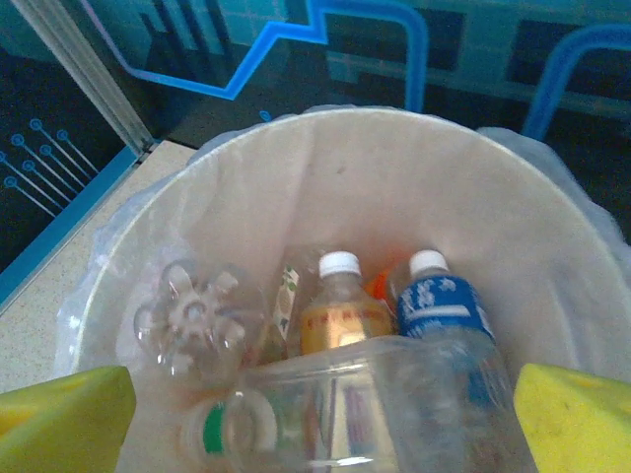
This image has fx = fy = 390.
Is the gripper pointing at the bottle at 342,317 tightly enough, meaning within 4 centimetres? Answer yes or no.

No.

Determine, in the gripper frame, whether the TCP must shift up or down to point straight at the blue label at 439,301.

Down.

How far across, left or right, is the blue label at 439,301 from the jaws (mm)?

Right 82 millimetres.

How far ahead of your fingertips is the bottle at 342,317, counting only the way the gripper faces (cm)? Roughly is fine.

13 centimetres.

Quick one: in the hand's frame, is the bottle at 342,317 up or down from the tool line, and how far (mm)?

Down 84 millimetres.

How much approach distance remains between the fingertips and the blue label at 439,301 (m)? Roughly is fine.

0.15 metres.

